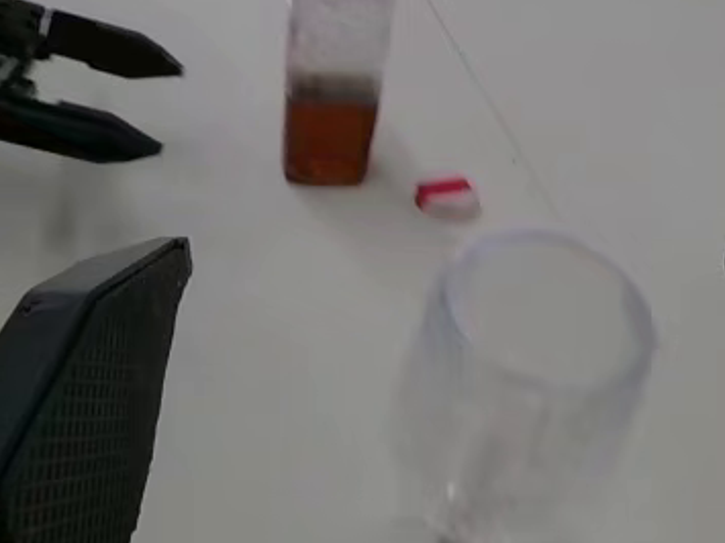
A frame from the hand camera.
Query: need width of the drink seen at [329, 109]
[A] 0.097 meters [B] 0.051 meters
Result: [B] 0.051 meters
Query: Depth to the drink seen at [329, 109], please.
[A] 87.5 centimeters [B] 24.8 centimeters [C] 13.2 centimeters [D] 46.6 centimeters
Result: [D] 46.6 centimeters
